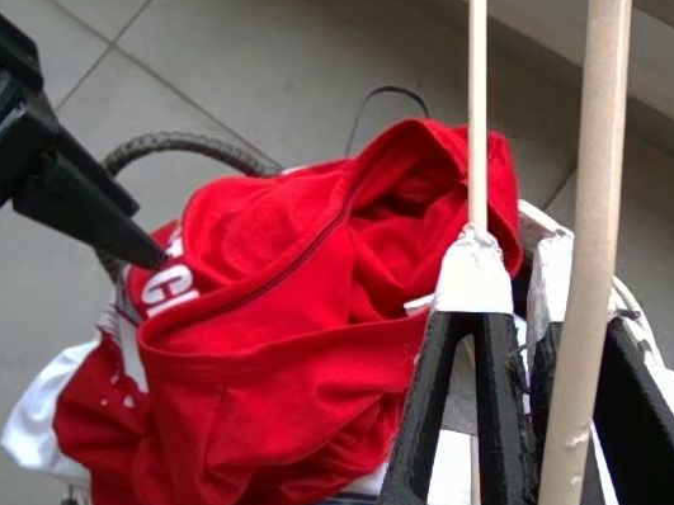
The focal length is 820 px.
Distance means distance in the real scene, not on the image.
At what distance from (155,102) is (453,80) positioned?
0.38 meters

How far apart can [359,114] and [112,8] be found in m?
0.41

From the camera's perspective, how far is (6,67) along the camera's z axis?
1.115 ft

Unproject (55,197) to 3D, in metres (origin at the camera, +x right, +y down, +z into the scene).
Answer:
(-0.112, -0.022, 0.352)

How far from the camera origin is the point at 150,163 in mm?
1022

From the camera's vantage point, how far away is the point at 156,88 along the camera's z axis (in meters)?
1.07

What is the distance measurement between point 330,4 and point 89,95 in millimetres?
334

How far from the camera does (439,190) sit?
474 mm

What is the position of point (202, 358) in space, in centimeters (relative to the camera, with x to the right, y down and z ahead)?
(-5.8, 4.7, 37.3)

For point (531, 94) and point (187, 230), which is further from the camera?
point (531, 94)

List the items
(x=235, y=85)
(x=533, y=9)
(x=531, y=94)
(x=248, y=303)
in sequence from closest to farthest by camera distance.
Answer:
(x=248, y=303) < (x=533, y=9) < (x=531, y=94) < (x=235, y=85)

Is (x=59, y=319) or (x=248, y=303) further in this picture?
(x=59, y=319)

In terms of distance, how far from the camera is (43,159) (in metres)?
0.34

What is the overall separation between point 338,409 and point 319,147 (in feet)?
1.94

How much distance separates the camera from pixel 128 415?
0.42 m

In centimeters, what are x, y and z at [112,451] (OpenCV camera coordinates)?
(-11.4, 10.3, 44.2)

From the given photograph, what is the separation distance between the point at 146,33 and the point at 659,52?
0.69 metres

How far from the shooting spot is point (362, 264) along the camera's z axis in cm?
43.0

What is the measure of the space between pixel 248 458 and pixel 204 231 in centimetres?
12.3

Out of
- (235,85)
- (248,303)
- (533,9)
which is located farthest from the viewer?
(235,85)

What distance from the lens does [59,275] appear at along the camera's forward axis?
101.0 centimetres

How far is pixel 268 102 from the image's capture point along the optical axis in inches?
39.15
